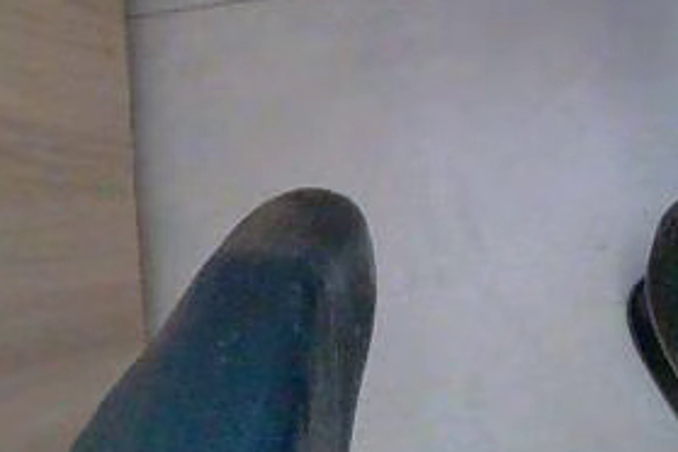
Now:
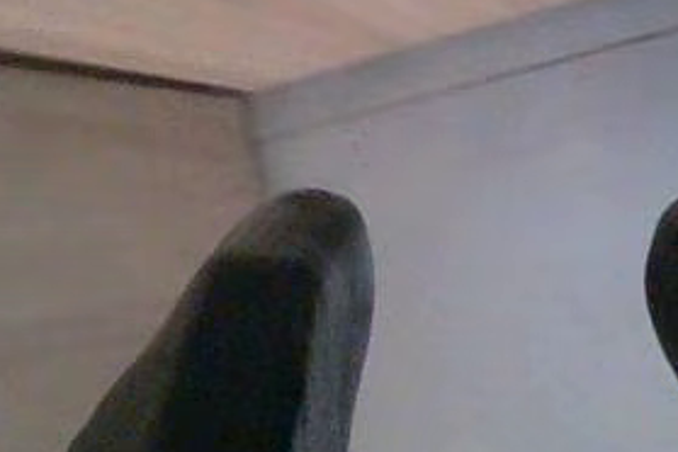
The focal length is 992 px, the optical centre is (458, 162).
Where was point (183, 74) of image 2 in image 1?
out of view
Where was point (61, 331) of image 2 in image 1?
out of view
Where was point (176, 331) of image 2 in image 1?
on the gripper
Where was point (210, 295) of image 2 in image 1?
on the gripper
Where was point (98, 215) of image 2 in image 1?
out of view
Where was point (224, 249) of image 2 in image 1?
on the gripper
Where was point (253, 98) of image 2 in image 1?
out of view
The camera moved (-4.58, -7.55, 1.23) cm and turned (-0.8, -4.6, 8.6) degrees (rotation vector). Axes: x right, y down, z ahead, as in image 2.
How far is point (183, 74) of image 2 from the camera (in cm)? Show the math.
In image 1: out of view, so can't triangulate
Depth ≈ 61.1 cm
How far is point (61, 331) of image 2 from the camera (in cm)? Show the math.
In image 1: out of view, so can't triangulate
Depth ≈ 47.7 cm
